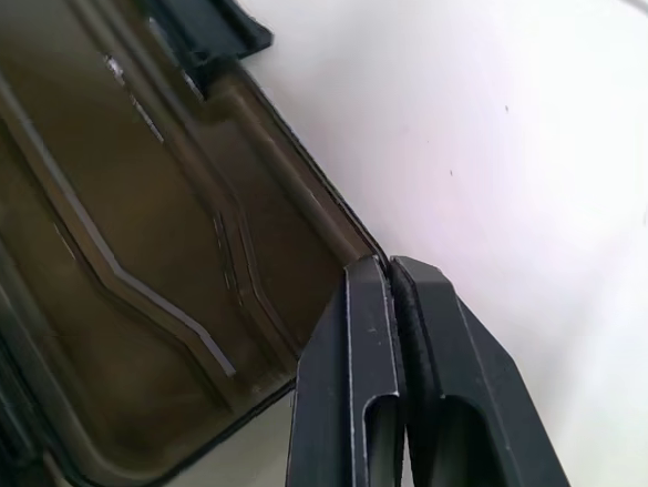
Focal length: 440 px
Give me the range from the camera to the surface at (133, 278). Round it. Around 11 cm.
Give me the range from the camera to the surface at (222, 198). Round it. Around 11 cm.
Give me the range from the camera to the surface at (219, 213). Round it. Around 11 cm.
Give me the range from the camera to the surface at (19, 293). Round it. Around 11 cm.
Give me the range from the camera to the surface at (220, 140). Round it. Around 12 cm.
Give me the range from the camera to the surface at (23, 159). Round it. Around 12 cm.
